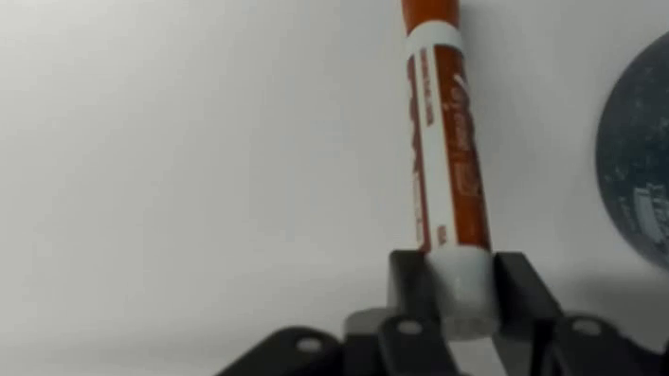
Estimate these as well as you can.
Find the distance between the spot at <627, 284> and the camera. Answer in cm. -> Depth: 25 cm.
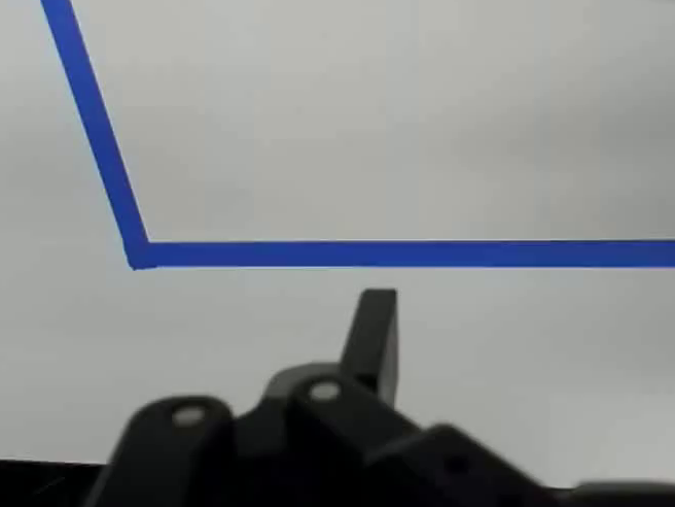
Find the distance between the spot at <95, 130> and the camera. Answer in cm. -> Depth: 62 cm.
